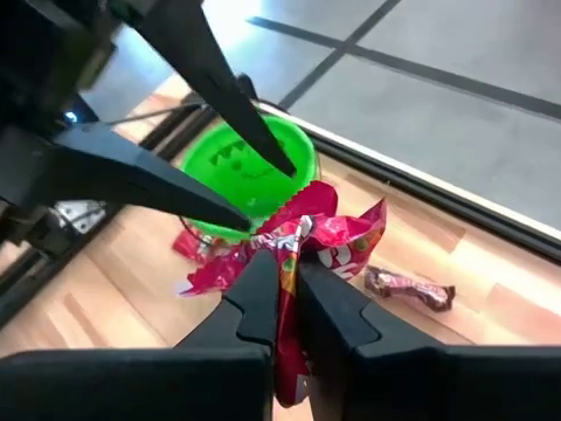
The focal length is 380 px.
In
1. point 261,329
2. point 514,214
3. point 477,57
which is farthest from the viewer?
point 477,57

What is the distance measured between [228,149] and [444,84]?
154.6 centimetres

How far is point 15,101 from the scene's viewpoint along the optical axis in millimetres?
108

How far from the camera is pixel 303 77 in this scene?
196.4 cm

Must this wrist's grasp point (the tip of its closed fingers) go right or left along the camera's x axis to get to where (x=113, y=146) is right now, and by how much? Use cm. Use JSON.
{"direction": "left", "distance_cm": 6.3}

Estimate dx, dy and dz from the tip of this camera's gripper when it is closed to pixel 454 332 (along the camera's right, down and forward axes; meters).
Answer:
(0.183, 0.114, 0.312)

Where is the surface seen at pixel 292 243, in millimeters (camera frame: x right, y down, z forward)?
(3, 9, 103)

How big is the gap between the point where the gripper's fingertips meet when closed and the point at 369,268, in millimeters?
376

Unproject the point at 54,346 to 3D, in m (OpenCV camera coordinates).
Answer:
(-0.319, 0.192, 0.515)

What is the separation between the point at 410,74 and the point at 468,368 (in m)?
1.98

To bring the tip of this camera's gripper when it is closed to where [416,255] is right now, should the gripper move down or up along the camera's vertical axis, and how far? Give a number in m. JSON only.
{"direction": "down", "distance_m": 0.037}

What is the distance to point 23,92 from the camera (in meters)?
0.11

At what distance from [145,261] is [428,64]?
1732 mm

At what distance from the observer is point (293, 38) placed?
2181 mm

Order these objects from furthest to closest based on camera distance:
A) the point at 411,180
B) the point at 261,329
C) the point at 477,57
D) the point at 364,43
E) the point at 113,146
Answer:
the point at 364,43
the point at 477,57
the point at 411,180
the point at 113,146
the point at 261,329

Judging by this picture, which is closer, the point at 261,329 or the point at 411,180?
the point at 261,329

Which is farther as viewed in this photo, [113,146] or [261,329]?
[113,146]

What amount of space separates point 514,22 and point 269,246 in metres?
2.26

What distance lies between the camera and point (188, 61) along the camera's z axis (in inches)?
4.53

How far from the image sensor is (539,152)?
4.751ft

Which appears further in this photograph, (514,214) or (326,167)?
(326,167)

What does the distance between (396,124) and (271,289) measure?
67.04 inches

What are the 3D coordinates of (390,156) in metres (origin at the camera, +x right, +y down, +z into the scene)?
(0.444, -0.220, 1.563)

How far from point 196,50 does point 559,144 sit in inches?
67.39

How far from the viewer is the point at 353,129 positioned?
1.69m

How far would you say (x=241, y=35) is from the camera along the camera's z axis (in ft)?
7.59

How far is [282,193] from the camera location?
0.55 m
